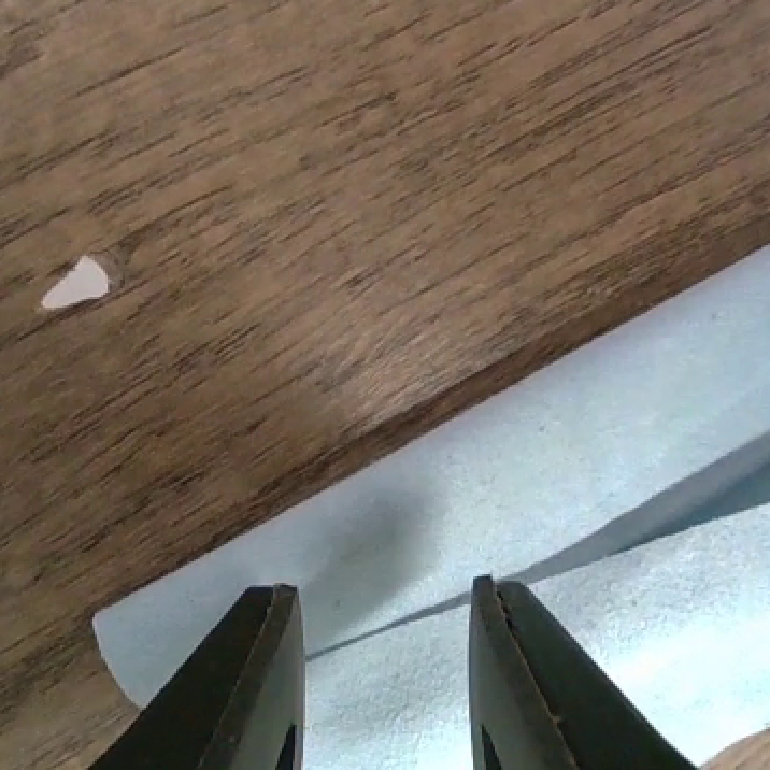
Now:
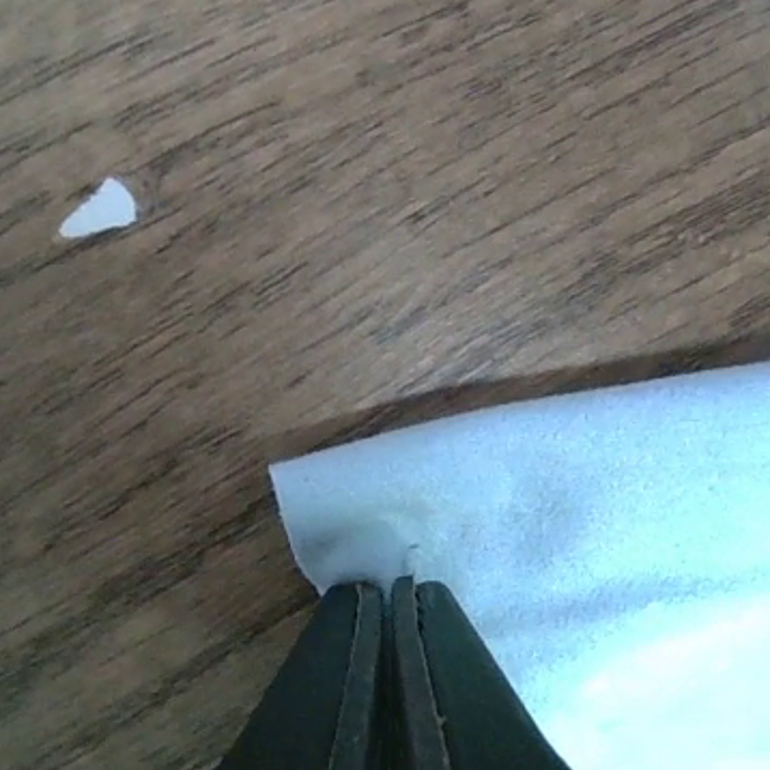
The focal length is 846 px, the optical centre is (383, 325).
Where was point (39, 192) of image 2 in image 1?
[23, 270]
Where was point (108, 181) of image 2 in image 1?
[83, 259]
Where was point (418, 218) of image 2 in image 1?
[356, 282]
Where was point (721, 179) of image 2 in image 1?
[624, 239]
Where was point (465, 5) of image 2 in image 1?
[394, 96]
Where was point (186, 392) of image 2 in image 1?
[155, 439]
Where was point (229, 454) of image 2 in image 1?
[194, 492]
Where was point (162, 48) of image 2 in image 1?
[128, 142]
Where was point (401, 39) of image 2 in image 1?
[337, 128]
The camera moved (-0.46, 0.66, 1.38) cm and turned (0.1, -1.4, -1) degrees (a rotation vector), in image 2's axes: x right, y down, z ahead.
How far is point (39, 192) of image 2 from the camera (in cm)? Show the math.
Match in image 1: (23, 270)
Lens distortion: small
Without the rotation = (23, 270) rotated by (-0.1, 1.4, 1) degrees = (48, 266)
Shift in y = 266 − 192 = 74 px
Pixels from centre = 266 − 325 = -59 px
Depth = (focal length × move down − pixels from centre × move ahead) / shift = (846 × 0.66 − (-59) × 1.38) / 74 = (558.36 − (-81.42)) / 74 = 639.78 / 74 = 8.6 cm
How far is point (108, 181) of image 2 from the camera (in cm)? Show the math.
Match in image 1: (83, 259)
Lens distortion: small
Without the rotation = (83, 259) rotated by (-0.1, 1.4, 1) degrees = (107, 256)
Shift in y = 256 − 181 = 75 px
Pixels from centre = 256 − 325 = -69 px
Depth = (focal length × move down − pixels from centre × move ahead) / shift = (846 × 0.66 − (-69) × 1.38) / 75 = (558.36 − (-95.22)) / 75 = 653.58 / 75 = 8.7 cm
